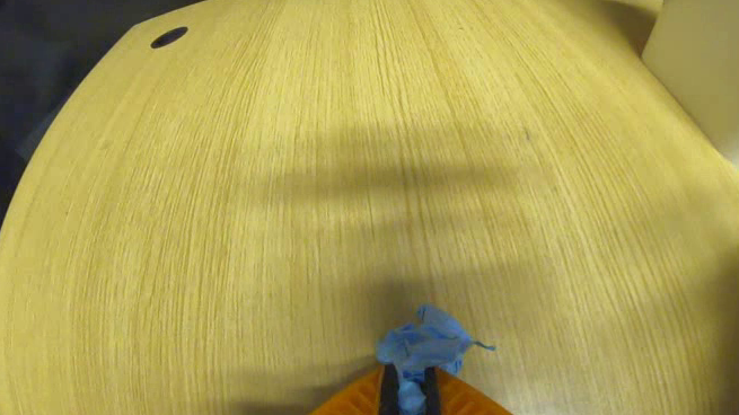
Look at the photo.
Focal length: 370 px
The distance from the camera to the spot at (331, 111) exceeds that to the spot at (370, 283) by 6.6 cm.
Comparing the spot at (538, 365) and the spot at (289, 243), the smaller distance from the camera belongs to the spot at (538, 365).
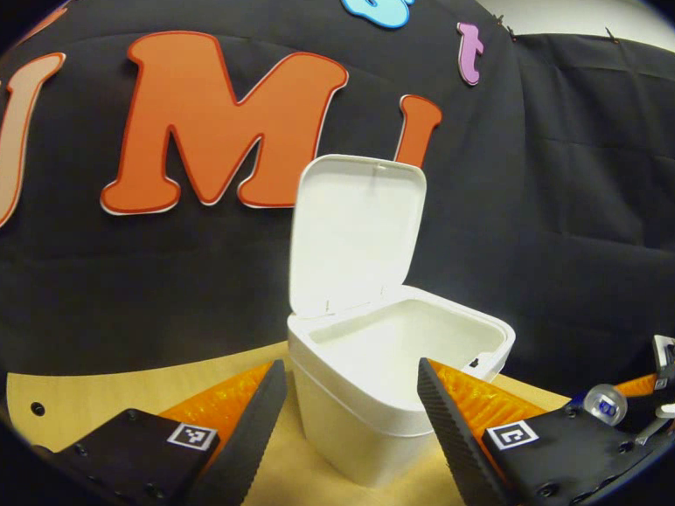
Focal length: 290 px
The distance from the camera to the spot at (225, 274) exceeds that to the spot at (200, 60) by 18.4 cm.
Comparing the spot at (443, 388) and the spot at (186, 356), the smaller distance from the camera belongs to the spot at (443, 388).
